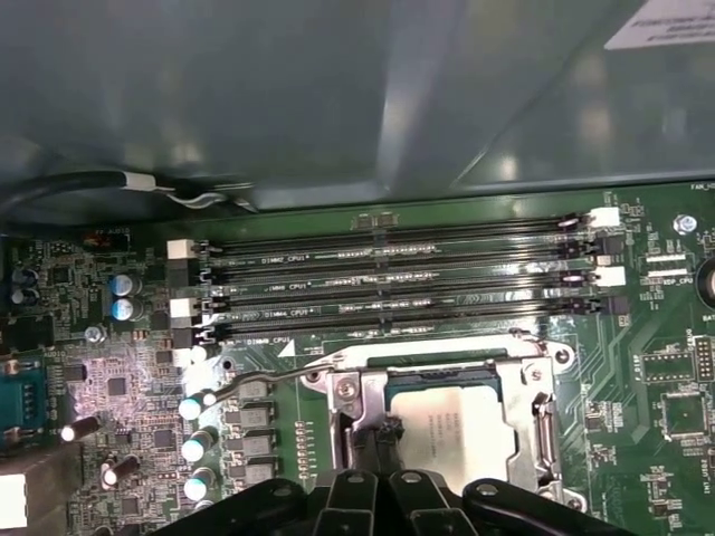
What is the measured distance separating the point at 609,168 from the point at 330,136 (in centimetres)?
10.3

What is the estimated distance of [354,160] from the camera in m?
0.128

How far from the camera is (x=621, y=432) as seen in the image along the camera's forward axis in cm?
16.9

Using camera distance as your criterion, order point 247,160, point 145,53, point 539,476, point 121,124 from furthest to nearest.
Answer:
1. point 539,476
2. point 247,160
3. point 121,124
4. point 145,53

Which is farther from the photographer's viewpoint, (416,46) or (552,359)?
(552,359)

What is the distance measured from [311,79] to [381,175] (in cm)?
6.8

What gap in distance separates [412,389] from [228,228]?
0.306 feet

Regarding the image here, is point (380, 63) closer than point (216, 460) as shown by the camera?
Yes

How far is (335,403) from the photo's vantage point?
0.167 m

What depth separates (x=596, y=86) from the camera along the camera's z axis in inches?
3.30

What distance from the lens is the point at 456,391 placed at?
0.162 meters

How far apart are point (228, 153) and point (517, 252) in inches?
4.40

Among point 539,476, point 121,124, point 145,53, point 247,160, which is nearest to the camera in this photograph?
point 145,53

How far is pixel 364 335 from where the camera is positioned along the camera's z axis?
0.170 meters

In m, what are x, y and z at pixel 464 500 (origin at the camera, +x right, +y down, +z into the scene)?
(0.024, 0.051, 0.099)

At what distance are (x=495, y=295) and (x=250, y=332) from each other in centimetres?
9.5

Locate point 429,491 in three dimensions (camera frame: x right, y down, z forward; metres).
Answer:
(0.017, 0.050, 0.101)

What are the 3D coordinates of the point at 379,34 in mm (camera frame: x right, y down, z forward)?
(3, -36, 65)

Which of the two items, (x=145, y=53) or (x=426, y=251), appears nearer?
(x=145, y=53)

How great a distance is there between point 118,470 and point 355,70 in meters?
0.162

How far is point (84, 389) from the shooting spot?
6.74 inches

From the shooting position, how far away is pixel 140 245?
0.568ft

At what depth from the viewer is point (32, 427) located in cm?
16.5
